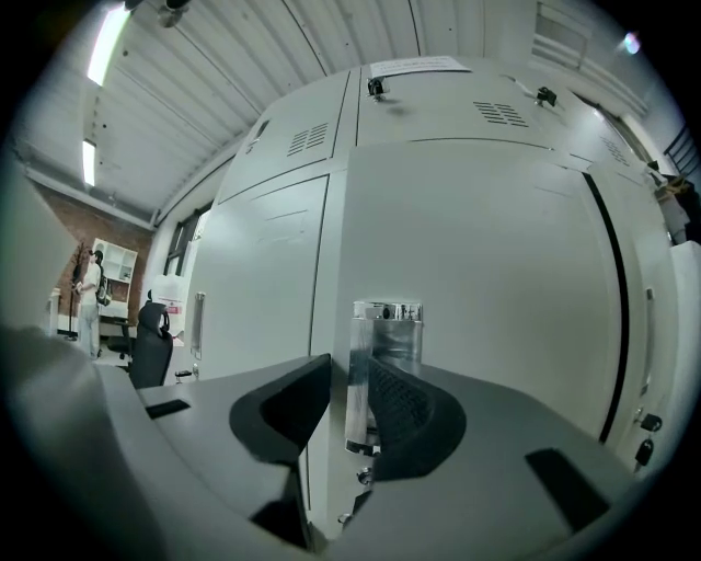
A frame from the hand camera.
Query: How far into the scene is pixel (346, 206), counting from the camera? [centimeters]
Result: Around 15.6 centimeters.
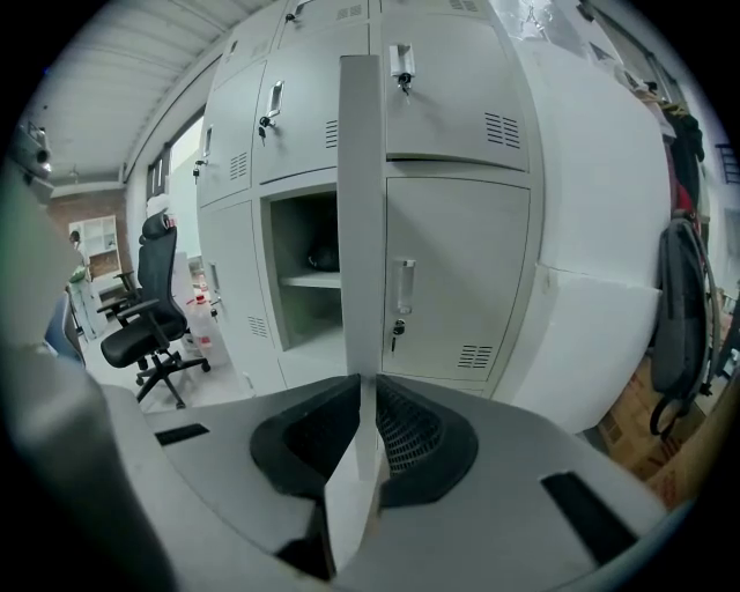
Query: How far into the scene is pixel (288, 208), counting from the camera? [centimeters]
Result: Around 44.4 centimeters.
